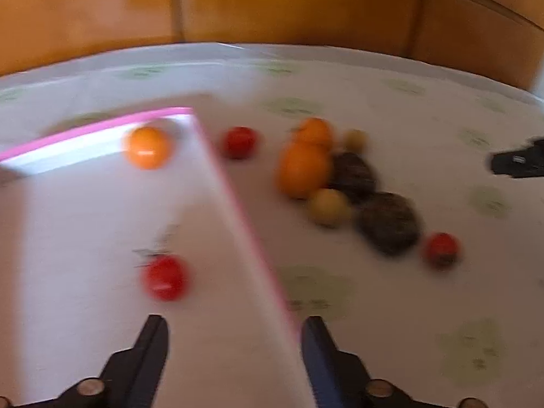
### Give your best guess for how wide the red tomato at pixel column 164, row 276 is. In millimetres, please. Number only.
24

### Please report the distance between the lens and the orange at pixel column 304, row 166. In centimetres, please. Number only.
22

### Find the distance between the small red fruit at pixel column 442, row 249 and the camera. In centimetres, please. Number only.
19

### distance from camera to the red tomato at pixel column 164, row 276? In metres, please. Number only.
0.17

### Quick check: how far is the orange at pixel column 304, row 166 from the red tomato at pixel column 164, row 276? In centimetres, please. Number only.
12

